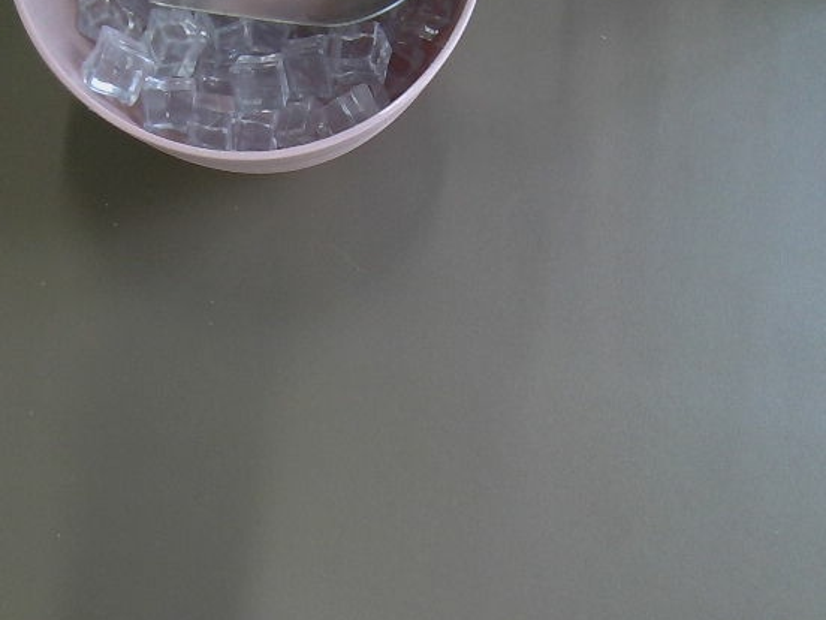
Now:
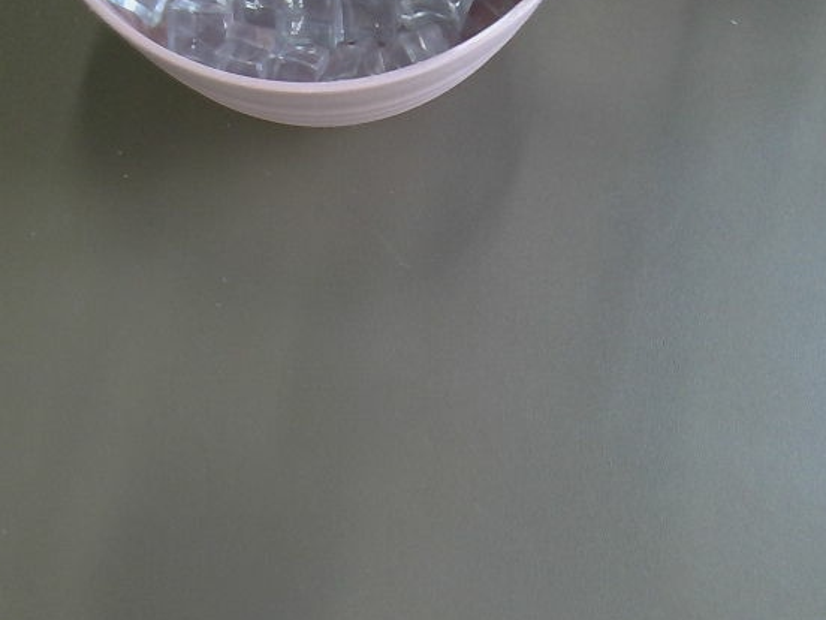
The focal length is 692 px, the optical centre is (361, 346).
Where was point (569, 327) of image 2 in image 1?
[499, 304]
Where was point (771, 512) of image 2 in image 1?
[671, 430]
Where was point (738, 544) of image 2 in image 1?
[649, 458]
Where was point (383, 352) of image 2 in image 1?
[353, 344]
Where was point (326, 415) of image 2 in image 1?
[313, 402]
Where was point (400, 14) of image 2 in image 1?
[332, 73]
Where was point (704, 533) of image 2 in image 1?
[622, 454]
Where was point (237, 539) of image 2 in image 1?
[254, 512]
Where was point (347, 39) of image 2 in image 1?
[293, 97]
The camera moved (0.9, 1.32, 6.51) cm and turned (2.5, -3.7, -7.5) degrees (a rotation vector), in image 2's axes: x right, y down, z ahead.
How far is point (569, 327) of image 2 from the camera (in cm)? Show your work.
Same point in image 1: (499, 304)
Lens distortion: small
Corrected for the turn = (499, 304) rotated by (-2.5, 3.7, 7.5) degrees = (548, 355)
Shift in y = 355 - 327 = 28 px
Pixels from centre = 355 - 346 = 9 px
Depth = (focal length * move down - pixels from centre * move ahead) / shift = (692 * 1.32 - 9 * 6.51) / 28 = (913.44 - 58.59) / 28 = 854.85 / 28 = 30.5 cm
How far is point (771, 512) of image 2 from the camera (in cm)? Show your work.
Same point in image 1: (671, 430)
Lens distortion: small
Corrected for the turn = (671, 430) rotated by (-2.5, 3.7, 7.5) degrees = (712, 508)
Shift in x = 712 - 771 = -59 px
Pixels from centre = 712 - 361 = 351 px
Depth = (focal length * move right - pixels from centre * move ahead) / shift = (692 * 0.9 - 351 * 6.51) / (-59) = (622.8 - 2285.01) / (-59) = -1662.21 / (-59) = 28.2 cm
